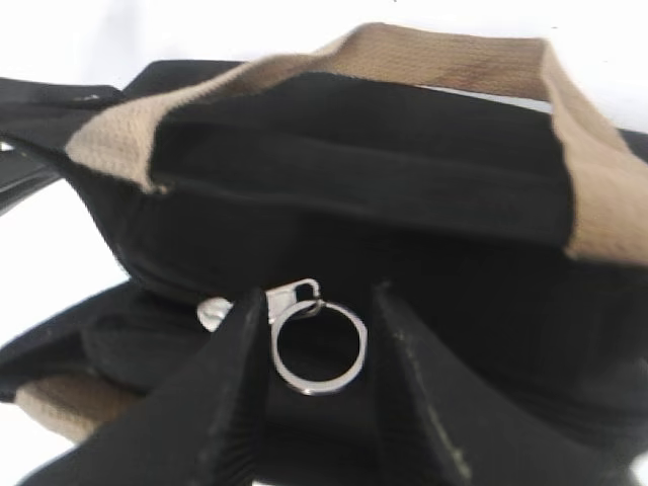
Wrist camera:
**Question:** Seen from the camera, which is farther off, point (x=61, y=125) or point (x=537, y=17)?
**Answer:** Point (x=537, y=17)

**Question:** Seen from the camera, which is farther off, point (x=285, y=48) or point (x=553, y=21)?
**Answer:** Point (x=285, y=48)

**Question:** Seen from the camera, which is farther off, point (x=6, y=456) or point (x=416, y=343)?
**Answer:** Point (x=6, y=456)

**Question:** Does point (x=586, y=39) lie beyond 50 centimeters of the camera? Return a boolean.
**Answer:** False

